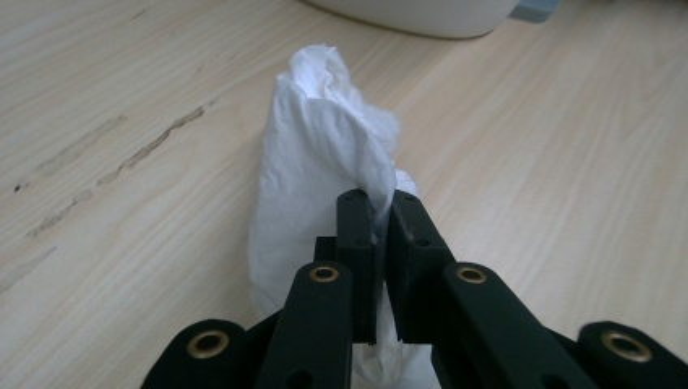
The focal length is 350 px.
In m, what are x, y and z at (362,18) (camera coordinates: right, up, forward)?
(0.012, 0.113, 0.226)

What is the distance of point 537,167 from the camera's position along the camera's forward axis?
197 millimetres

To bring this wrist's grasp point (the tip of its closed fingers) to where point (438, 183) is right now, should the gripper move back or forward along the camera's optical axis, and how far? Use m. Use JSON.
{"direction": "forward", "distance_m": 0.071}

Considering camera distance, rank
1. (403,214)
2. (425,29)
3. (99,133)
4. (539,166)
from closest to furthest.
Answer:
(403,214), (99,133), (539,166), (425,29)

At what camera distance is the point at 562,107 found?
220 mm

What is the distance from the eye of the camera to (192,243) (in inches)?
6.09

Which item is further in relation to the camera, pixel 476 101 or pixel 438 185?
pixel 476 101

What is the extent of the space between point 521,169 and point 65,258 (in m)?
0.224

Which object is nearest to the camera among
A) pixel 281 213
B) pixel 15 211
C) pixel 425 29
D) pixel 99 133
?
pixel 281 213

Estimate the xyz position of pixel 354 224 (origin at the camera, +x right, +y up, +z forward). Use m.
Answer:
(0.003, -0.007, 0.087)

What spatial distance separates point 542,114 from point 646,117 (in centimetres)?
7.4

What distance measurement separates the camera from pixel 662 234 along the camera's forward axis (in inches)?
7.37

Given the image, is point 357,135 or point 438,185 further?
point 438,185

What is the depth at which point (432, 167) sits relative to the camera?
0.617 ft

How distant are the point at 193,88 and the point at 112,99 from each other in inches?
1.60

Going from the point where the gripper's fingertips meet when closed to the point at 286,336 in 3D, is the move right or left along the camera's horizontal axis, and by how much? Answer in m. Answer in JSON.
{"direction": "left", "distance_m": 0.019}

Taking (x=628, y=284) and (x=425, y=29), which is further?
(x=425, y=29)

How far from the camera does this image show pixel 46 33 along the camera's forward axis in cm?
19.6

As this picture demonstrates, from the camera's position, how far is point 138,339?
0.136 metres

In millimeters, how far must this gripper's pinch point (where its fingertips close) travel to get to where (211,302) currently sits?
81

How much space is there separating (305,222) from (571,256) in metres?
0.138

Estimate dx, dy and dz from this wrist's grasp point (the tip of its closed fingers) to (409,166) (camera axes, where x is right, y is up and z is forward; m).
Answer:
(0.025, 0.023, 0.073)

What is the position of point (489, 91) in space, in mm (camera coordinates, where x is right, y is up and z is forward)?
(90, 64, 218)

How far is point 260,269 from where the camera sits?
0.440 feet

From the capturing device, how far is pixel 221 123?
0.184 metres

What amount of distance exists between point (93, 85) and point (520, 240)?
0.772 ft

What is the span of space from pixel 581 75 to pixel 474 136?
105mm
